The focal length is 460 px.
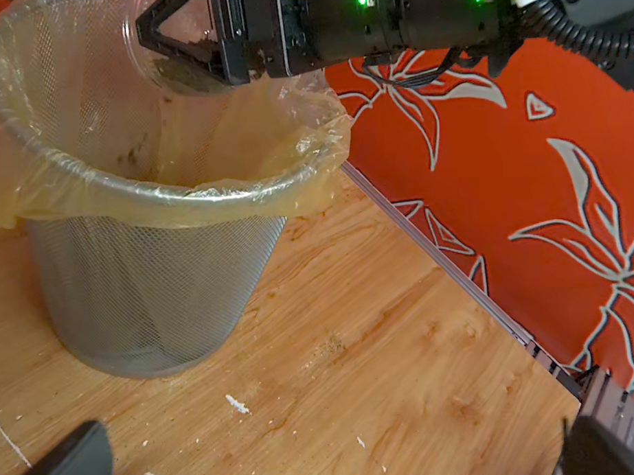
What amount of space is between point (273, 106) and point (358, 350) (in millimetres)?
320

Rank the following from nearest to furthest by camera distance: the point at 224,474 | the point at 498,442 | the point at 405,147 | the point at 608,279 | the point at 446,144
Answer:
1. the point at 224,474
2. the point at 498,442
3. the point at 608,279
4. the point at 446,144
5. the point at 405,147

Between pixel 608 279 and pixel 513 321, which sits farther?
pixel 513 321

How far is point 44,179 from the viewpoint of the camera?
278 mm

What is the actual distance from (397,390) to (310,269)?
0.600 ft

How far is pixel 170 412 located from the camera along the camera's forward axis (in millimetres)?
488

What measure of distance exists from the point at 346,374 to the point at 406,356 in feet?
0.30

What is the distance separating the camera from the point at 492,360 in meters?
0.66

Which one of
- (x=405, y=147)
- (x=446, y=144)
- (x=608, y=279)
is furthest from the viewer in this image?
(x=405, y=147)

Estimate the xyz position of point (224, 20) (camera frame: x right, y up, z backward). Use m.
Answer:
(-0.049, 0.108, -0.235)

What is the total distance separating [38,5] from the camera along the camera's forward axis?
35.5cm

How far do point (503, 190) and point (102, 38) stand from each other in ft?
1.91

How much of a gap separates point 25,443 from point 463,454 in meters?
0.45

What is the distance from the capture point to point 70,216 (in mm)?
300

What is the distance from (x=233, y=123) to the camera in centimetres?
49.2

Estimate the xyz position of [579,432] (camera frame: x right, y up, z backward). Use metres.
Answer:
(0.051, -0.035, -0.093)

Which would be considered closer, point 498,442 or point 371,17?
point 371,17

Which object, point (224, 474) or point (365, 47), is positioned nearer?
point (365, 47)

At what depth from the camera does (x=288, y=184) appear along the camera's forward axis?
0.32 meters

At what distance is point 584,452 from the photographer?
3.58 inches

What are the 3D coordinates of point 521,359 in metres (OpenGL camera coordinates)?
(0.295, -0.159, -0.675)

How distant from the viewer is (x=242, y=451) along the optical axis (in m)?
0.49

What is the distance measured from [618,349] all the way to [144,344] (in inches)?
25.66
